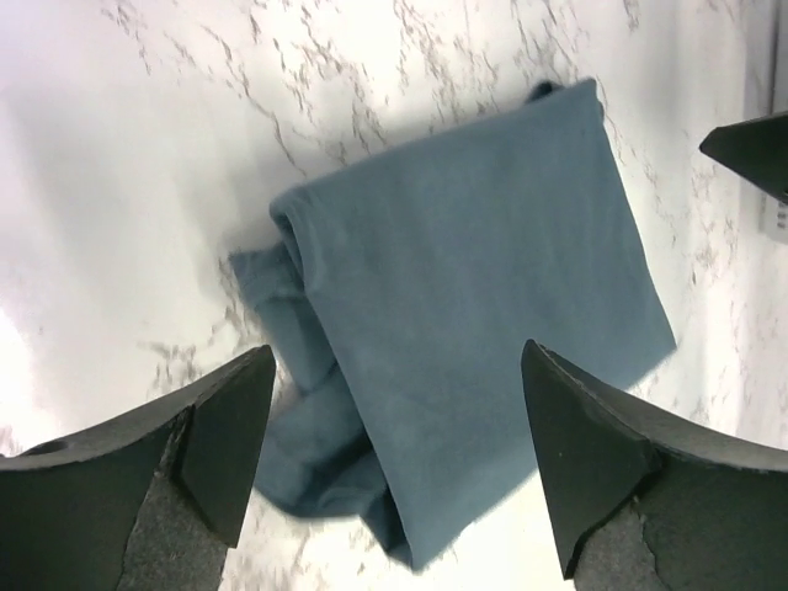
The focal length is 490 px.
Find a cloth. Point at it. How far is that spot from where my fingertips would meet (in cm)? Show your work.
Where the fingertips would meet: pixel (395, 357), depth ≈ 14.9 cm
Cloth: pixel (480, 239), depth ≈ 23.3 cm
Ahead = object depth − fingertip depth = 23.3 − 14.9 = 8.4 cm
Right of the fingertips ≈ 4.0 cm
Down from the fingertips ≈ -4.6 cm
Straight-line distance = √(ahead² + right² + down²) = √(8.4² + 4.0² + (-4.6)²) = 10.4 cm
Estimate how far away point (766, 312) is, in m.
0.54
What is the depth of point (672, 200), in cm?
39.5
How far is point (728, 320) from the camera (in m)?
0.49
